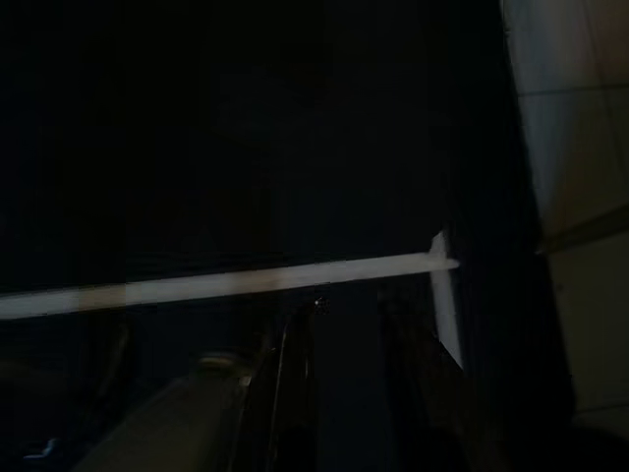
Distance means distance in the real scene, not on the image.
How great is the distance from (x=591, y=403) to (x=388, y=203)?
0.39 m

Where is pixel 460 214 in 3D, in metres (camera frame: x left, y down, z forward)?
(-0.206, -0.023, 0.565)

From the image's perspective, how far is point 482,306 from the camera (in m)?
0.55

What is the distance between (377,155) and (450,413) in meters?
0.53

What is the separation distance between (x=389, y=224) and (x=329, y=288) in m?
0.12

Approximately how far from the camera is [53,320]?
0.53 meters

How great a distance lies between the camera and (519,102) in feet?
1.97

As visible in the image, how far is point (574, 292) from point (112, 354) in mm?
645

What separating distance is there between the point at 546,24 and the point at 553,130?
0.17 metres

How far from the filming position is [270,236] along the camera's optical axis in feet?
1.79

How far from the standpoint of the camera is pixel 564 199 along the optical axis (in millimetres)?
581

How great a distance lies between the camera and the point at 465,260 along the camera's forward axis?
55.6 cm

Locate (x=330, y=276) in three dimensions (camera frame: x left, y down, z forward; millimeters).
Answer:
(-21, 62, 540)

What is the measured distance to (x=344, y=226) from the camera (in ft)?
1.82

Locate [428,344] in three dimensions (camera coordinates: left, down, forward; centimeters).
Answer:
(-2.3, 2.3, 8.0)

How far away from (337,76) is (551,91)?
332 mm

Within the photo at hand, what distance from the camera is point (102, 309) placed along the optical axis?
535 millimetres

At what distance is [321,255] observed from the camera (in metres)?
0.55
